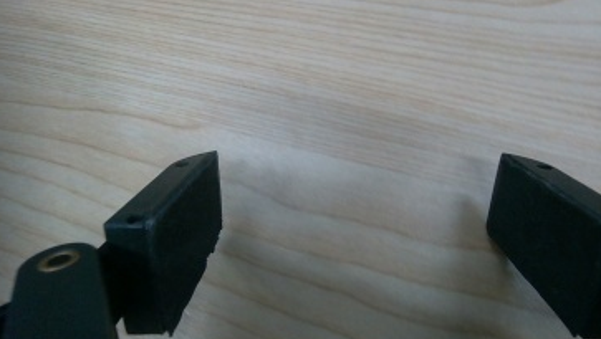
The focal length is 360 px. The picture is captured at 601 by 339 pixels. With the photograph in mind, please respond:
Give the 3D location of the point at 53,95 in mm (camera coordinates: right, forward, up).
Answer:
(-91, 136, 28)

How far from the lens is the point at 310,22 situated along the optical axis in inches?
5.49

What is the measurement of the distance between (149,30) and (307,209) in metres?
0.100

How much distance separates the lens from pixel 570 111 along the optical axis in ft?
0.371

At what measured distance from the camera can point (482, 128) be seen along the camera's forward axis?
0.373 feet

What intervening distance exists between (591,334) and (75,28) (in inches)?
7.49

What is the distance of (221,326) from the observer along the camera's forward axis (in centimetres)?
9.8

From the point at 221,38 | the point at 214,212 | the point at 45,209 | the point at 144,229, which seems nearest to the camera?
the point at 144,229

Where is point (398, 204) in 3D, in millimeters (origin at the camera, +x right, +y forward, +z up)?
(29, 106, -10)

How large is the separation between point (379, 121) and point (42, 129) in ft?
0.387

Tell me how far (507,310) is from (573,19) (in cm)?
11.1

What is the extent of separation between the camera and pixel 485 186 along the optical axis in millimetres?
106

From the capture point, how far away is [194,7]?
14.9 centimetres

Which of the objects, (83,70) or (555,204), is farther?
(83,70)

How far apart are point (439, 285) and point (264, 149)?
0.216 ft

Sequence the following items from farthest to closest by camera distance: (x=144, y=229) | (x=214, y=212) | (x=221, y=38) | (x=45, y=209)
(x=221, y=38), (x=45, y=209), (x=214, y=212), (x=144, y=229)

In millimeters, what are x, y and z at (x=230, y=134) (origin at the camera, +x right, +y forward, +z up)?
(-23, 122, 12)

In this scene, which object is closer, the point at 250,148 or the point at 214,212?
the point at 214,212

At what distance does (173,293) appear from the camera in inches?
2.78

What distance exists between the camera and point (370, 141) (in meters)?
0.116

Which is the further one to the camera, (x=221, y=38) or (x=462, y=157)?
(x=221, y=38)

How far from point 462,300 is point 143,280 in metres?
0.078

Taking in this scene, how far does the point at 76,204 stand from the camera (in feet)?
0.384
